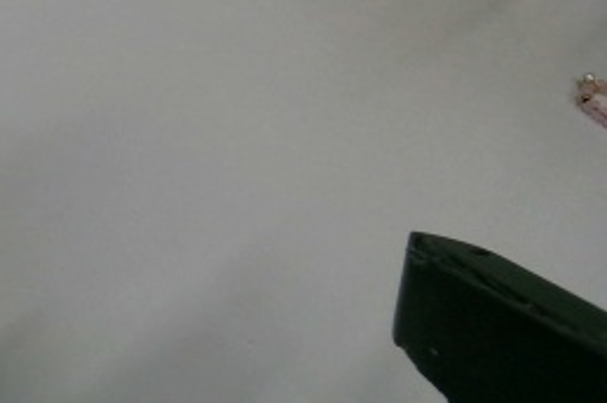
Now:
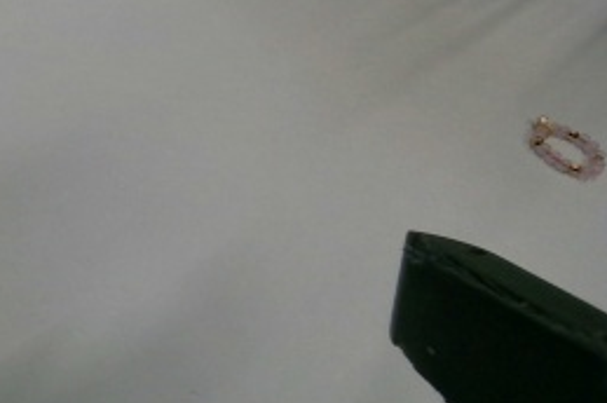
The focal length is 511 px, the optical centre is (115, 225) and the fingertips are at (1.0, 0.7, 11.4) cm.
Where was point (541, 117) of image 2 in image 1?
[587, 75]
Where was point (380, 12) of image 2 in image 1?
out of view
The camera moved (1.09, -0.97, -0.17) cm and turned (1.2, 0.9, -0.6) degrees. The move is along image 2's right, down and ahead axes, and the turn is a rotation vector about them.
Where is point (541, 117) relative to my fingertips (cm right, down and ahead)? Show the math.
Match in image 1: (587, 75)
Lens distortion: small
Without the rotation = (587, 75) rotated by (-1.2, -0.9, 0.6) degrees = (571, 93)
Shift in x = 571 - 541 = 30 px
Pixels from centre = 571 - 115 = 456 px
Depth = (focal length · move right - pixels from centre · move ahead) / shift = (511 · 1.09 - 456 · (-0.17)) / 30 = (556.99 - (-77.52)) / 30 = 634.51 / 30 = 21.2 cm
Right of the camera ≈ 17.9 cm
Down from the camera ≈ -4.5 cm
Offset = (right, down, depth) - fingertips = (17.9, -4.5, 21.2) - (1.0, 0.7, 11.4) = (16.9, -5.2, 9.8) cm
Between the fingers? no
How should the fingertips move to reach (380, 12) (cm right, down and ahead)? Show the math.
Match in image 1: out of view, so can't triangulate
Depth by eye ≈ 25.6 cm
Right of the camera ≈ 13.5 cm
Down from the camera ≈ -10.8 cm
Offset = (right, down, depth) - fingertips = (13.5, -10.8, 25.6) - (1.0, 0.7, 11.4) = (12.5, -11.5, 14.2) cm
Between the fingers? no
